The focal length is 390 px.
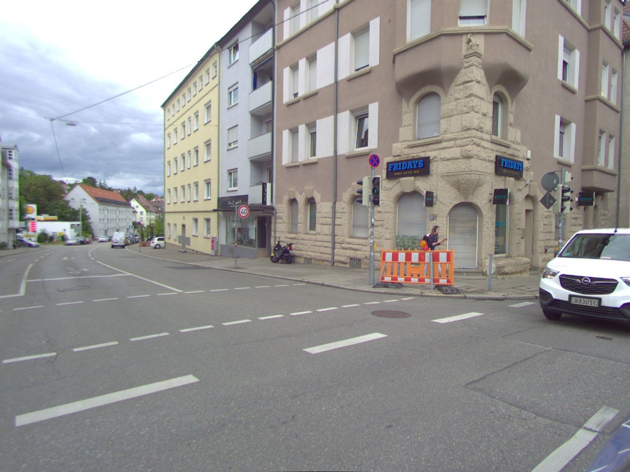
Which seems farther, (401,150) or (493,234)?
(401,150)

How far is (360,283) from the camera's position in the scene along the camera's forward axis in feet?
39.3

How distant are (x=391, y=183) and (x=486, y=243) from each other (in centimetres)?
404

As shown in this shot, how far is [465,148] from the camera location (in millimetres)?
12295

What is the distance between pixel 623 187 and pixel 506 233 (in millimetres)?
16770

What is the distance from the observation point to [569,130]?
1770 centimetres

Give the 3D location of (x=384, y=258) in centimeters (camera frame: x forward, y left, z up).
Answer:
(1156, -206, -65)

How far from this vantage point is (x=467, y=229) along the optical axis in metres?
13.2

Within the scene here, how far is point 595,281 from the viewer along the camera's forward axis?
6.52 meters

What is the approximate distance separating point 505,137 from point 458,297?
6.92 m

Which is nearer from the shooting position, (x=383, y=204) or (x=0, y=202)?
(x=383, y=204)

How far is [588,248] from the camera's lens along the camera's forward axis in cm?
852

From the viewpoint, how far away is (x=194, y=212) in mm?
33869

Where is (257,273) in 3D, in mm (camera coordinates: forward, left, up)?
(16088, 2345, -1467)

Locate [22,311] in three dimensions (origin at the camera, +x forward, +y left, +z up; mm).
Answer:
(7901, 5826, -1453)

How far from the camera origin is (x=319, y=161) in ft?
60.4

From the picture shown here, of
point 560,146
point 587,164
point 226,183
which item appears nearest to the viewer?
point 560,146

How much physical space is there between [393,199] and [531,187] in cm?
537

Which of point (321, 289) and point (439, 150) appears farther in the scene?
point (439, 150)

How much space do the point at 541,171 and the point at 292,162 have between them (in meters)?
11.3

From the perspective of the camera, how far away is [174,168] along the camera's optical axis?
40.4 meters

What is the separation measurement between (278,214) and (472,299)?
13.3m

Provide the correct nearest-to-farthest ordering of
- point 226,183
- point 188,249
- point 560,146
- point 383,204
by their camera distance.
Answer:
point 383,204 < point 560,146 < point 226,183 < point 188,249
